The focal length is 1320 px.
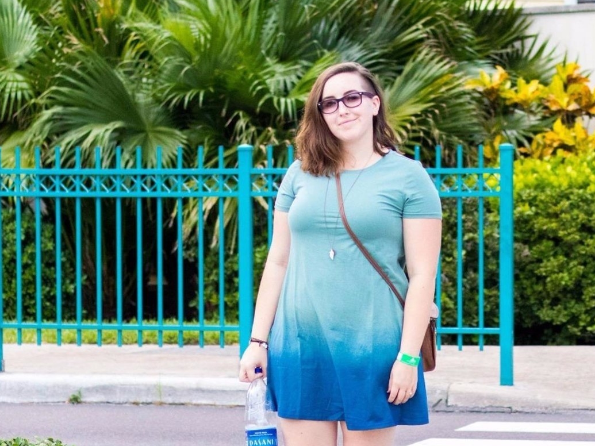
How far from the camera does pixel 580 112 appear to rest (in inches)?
570

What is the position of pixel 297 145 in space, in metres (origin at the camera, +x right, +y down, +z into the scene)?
(0.00, -0.27, 4.59)

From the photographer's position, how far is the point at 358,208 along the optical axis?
14.0 ft

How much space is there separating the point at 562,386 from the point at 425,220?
18.8 ft

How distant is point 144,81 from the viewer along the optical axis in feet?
42.2

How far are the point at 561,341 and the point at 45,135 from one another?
533 centimetres

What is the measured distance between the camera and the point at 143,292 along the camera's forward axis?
14420 mm

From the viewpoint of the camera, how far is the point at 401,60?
45.5 feet

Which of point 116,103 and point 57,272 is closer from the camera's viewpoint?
point 57,272

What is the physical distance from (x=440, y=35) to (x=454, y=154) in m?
1.49

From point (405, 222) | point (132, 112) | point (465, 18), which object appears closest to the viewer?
point (405, 222)

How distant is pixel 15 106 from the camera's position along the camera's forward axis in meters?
13.5

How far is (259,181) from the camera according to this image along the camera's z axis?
1220cm

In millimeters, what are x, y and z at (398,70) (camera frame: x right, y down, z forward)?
(1045, -1571, 13694)

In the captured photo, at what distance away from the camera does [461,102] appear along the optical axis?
43.3ft

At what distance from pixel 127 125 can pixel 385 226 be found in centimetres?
857

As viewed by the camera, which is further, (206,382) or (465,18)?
(465,18)

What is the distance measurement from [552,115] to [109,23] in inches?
193

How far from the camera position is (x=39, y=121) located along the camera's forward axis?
12.7m

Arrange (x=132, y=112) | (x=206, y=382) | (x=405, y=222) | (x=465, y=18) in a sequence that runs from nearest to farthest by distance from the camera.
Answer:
(x=405, y=222)
(x=206, y=382)
(x=132, y=112)
(x=465, y=18)

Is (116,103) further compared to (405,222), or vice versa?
(116,103)

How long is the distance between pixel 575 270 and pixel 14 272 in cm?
562

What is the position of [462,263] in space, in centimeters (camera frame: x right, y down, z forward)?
(139, 34, 1119)
